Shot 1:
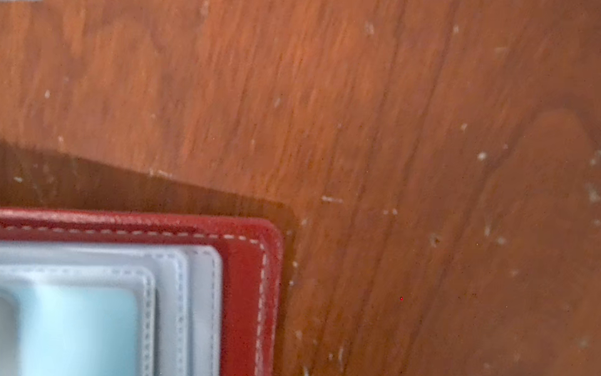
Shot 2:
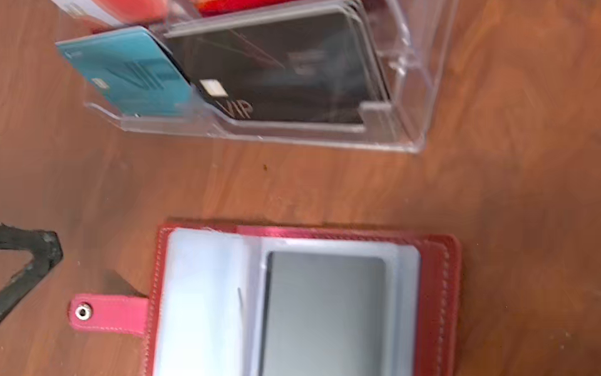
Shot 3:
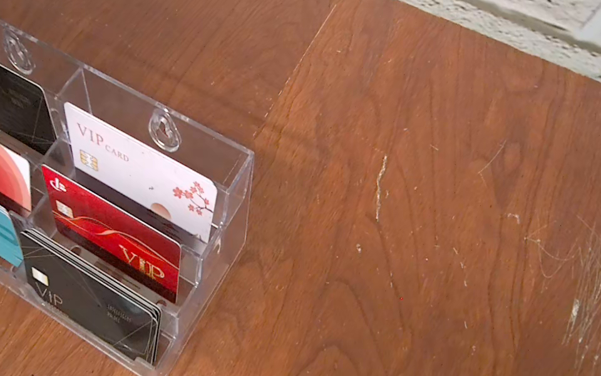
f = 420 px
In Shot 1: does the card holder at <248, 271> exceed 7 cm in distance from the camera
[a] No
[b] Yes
[b]
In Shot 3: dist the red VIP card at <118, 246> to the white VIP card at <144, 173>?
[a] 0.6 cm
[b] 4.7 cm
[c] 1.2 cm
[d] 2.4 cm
[b]
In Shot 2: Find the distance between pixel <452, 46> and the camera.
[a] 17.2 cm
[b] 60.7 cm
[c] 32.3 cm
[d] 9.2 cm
[a]
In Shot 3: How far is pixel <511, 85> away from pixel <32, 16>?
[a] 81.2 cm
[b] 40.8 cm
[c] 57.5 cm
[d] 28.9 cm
[b]
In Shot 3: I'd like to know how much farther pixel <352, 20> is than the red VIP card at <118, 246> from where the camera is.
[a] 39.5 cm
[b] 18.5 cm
[b]
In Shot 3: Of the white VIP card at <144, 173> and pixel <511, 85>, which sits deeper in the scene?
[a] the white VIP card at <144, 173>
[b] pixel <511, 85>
[b]
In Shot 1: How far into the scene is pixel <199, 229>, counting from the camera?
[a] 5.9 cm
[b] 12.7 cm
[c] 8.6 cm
[c]
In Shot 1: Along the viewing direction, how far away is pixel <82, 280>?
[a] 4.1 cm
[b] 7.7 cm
[b]
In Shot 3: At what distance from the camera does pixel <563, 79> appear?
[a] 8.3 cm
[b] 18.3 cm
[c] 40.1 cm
[c]
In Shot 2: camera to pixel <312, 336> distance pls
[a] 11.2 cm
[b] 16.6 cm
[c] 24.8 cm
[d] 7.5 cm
[b]
